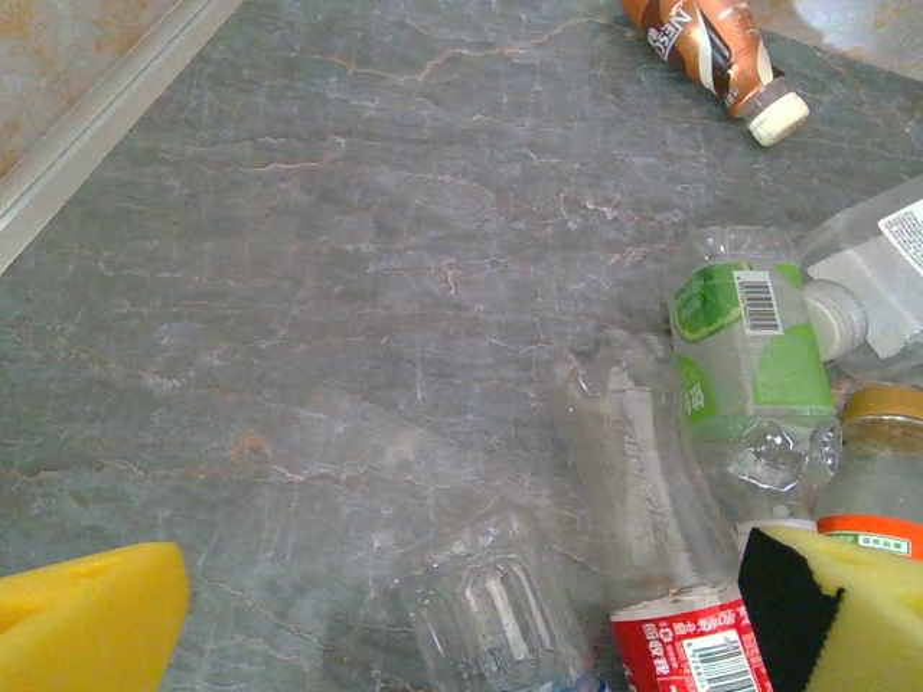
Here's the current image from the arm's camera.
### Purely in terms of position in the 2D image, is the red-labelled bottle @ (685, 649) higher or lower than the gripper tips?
In the 2D image, the red-labelled bottle @ (685, 649) appears lower than the gripper tips.

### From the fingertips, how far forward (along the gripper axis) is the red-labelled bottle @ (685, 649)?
6.7cm or so.

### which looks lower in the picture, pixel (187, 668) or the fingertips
In the picture, pixel (187, 668) appears lower than the fingertips.

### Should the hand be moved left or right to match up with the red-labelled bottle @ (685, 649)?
Right, as far as I can tell.

